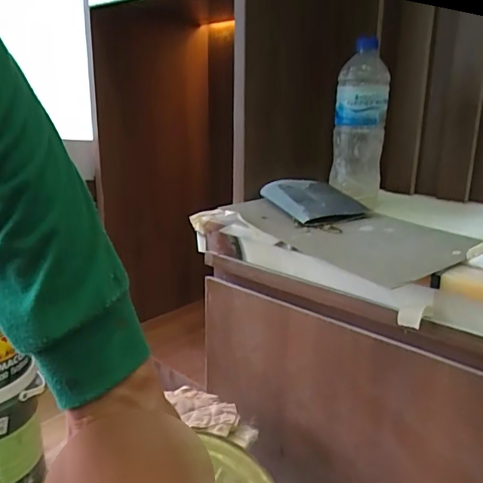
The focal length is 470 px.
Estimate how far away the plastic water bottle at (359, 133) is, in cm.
76.0
